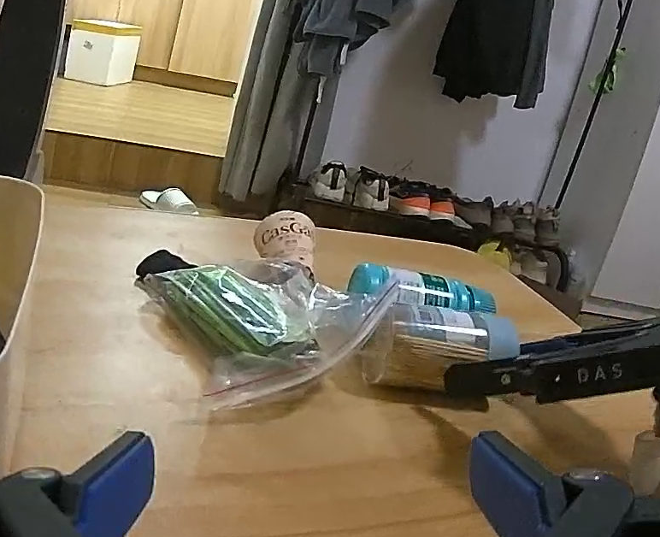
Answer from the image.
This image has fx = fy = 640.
**Question:** Find the distance between the point at (142, 13) and the camera.
**Answer:** around 3.22 metres

**Question:** Are the camera and the point at (553, 417) separated by more than 0.8 metres?
**Answer:** no

**Question:** Along the viewing direction, how far away is the point at (654, 244)?
**Answer:** around 2.06 metres

**Question:** Guess how far the point at (528, 185) is from the lens.
**Answer:** around 2.37 metres

**Question:** Distance of the point at (651, 103) from the lens?
**Answer:** around 1.89 metres

**Question:** what's the real distance the point at (142, 13) to the point at (285, 39)
**Answer:** around 1.71 metres

